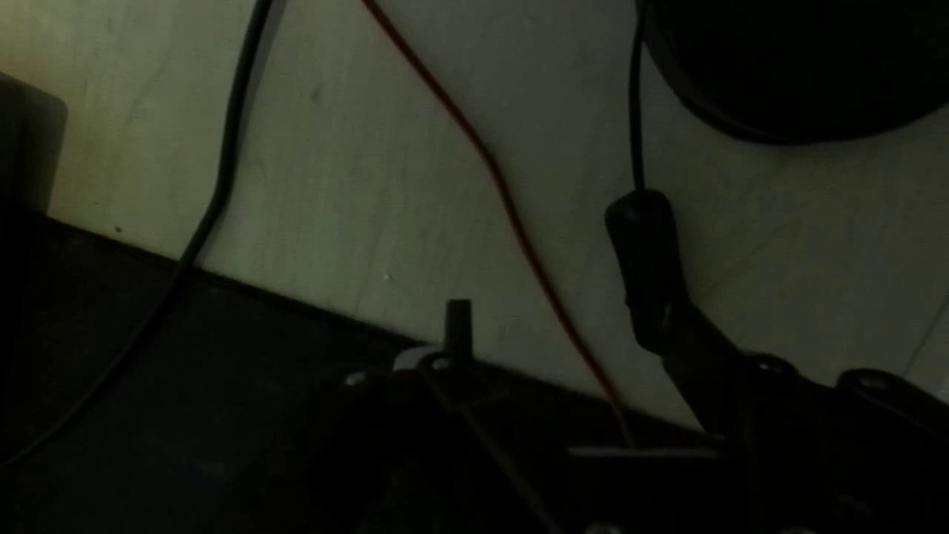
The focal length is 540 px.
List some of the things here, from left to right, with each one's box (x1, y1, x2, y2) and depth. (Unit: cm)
- black inline cord switch: [606, 190, 691, 356], 17.8 cm
- black cable: [628, 0, 649, 191], 17.9 cm
- black round lamp base: [646, 0, 949, 145], 16.1 cm

